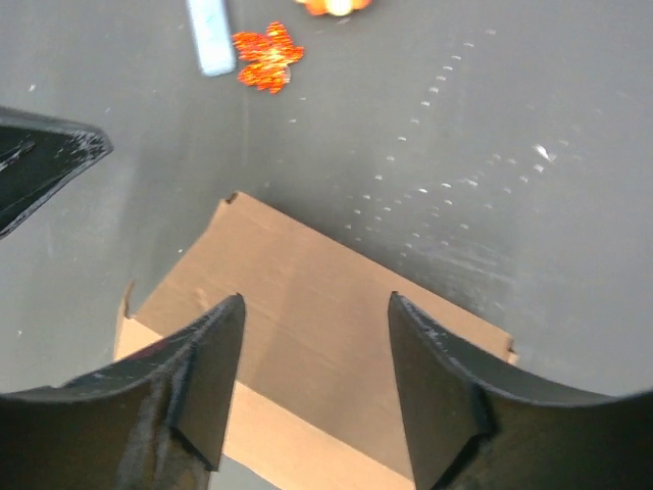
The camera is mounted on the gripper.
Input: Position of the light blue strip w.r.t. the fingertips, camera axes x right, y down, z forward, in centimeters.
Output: -7.4, -16.6, 12.0
